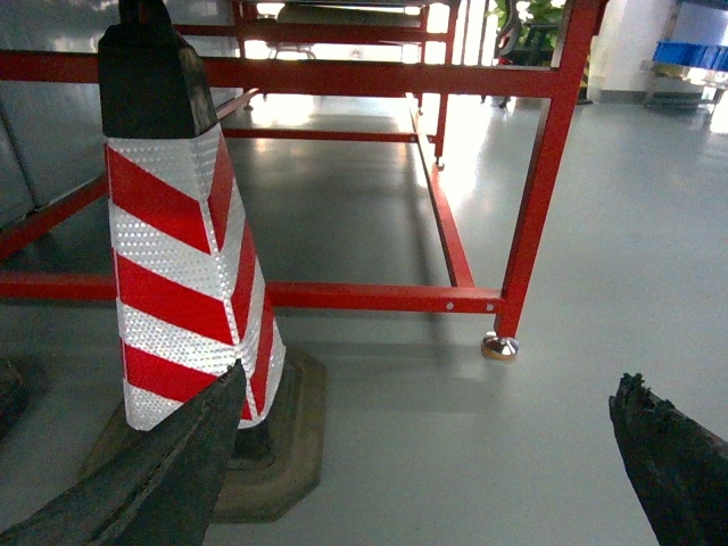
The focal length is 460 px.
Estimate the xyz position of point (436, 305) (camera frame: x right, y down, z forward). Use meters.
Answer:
(0.125, 0.044, 0.906)

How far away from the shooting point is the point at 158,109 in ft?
1.58

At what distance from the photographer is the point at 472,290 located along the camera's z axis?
927 millimetres

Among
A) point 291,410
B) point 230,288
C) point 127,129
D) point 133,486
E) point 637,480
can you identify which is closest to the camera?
point 133,486

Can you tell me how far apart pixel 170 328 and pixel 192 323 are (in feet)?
0.10

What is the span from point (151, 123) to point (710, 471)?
545mm

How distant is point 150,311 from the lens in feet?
1.88

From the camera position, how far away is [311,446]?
728 mm

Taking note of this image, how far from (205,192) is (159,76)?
12.6 cm

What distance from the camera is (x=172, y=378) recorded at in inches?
24.29

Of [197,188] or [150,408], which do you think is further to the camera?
[150,408]

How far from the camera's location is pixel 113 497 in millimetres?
65

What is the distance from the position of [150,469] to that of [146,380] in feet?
2.03

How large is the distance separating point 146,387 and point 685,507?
2.173ft

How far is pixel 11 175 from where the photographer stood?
1.25 metres

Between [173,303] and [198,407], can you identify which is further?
[173,303]

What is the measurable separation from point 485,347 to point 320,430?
1.349 ft

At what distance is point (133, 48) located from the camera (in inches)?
18.21

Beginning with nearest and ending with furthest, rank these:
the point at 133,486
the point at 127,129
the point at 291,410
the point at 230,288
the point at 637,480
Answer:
the point at 133,486 → the point at 637,480 → the point at 127,129 → the point at 230,288 → the point at 291,410

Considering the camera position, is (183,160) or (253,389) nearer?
(183,160)

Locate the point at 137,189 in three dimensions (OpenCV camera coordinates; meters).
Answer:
(-0.265, -0.106, 0.510)

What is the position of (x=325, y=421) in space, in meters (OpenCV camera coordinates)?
(-0.083, 0.243, 0.802)

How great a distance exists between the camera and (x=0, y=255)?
1.05 meters
